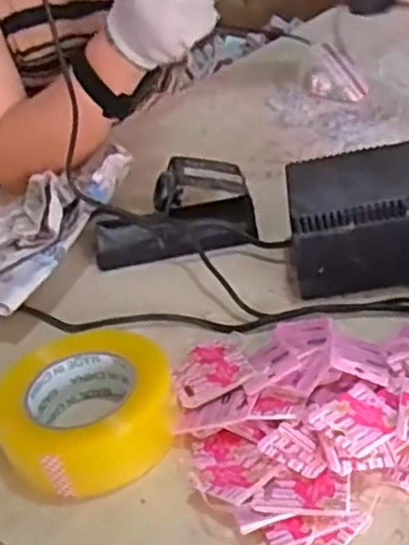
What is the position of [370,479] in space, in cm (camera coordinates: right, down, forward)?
(10.9, 13.6, 45.5)

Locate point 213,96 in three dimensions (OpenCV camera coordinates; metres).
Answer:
(0.014, -0.250, 1.108)

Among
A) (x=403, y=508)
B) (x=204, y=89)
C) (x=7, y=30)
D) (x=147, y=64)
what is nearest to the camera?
(x=403, y=508)

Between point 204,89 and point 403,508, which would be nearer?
point 403,508

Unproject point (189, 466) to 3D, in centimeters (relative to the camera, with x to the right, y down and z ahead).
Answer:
(-1.1, 13.6, 49.0)

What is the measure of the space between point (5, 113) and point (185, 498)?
1.914 feet

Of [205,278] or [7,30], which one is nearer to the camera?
[205,278]

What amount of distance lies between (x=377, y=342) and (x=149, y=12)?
391mm

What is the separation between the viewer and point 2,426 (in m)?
0.518

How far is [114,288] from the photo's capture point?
72.2 centimetres

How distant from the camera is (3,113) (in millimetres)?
912

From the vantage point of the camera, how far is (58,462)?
1.579ft

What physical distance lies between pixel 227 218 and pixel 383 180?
0.176 metres

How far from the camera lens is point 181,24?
2.471ft

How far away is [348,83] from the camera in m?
1.015

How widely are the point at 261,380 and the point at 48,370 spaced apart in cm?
16.7

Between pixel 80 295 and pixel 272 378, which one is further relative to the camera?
pixel 80 295

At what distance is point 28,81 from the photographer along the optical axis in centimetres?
96.0

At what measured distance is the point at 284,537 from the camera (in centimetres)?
43.0

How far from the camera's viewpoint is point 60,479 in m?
0.483

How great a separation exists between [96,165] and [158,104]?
0.309 m

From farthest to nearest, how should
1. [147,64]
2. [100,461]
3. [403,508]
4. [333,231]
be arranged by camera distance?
[147,64], [333,231], [100,461], [403,508]

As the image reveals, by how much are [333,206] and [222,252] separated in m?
0.144
